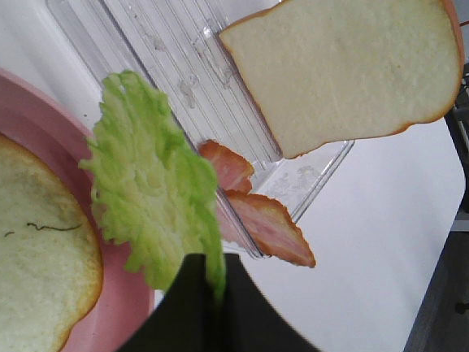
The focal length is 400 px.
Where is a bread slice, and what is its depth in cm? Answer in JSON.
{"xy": [332, 69], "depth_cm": 25.1}
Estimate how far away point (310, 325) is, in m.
0.325
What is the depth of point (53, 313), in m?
0.172
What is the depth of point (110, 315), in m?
0.203
